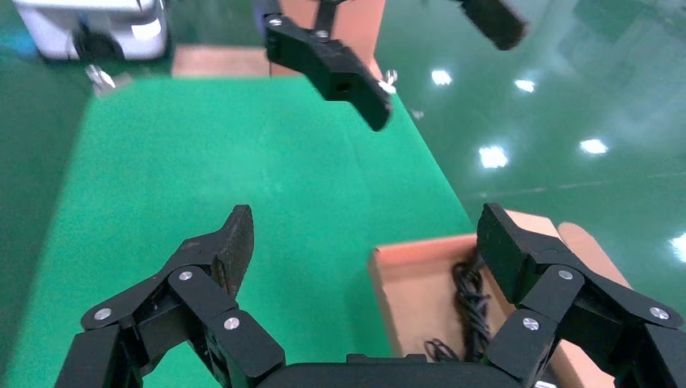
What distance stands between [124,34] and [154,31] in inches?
5.80

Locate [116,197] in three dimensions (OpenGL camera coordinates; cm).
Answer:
(-33.8, 0.0, -51.8)

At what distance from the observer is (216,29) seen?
88.89 inches

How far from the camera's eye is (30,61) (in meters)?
1.831

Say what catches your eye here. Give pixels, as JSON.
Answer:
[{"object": "bundled power cord", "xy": [472, 301]}]

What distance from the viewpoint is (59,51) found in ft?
5.951

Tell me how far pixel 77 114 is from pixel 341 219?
1.722 m

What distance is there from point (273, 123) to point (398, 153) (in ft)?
0.804

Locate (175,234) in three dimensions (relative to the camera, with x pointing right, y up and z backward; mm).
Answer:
(-236, -50, -491)

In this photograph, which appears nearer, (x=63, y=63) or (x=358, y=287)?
(x=358, y=287)

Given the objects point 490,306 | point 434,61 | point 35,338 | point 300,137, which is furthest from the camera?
point 434,61

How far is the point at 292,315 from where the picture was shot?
1.435ft

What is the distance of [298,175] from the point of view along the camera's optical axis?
59.7cm

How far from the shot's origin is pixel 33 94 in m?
1.683

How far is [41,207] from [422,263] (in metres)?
1.468

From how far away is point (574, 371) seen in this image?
0.394 meters

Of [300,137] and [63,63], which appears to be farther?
[63,63]

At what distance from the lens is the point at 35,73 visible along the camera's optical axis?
70.21 inches
